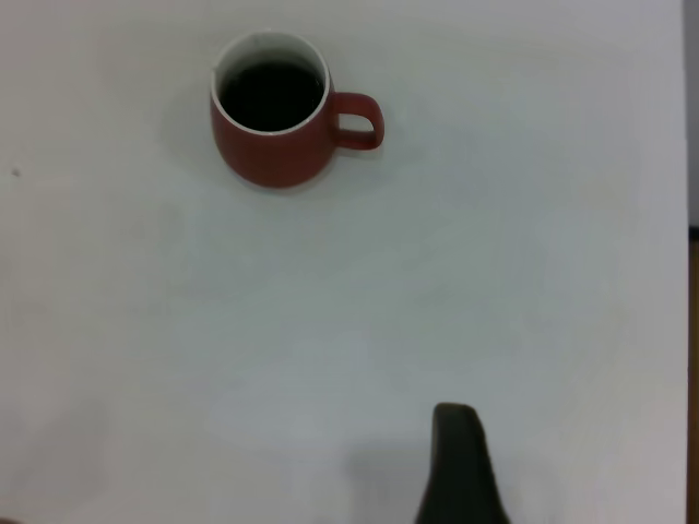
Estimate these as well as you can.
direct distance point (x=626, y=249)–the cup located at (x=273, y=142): 29 centimetres
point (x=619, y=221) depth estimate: 53 centimetres
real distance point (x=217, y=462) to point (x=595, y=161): 38 centimetres
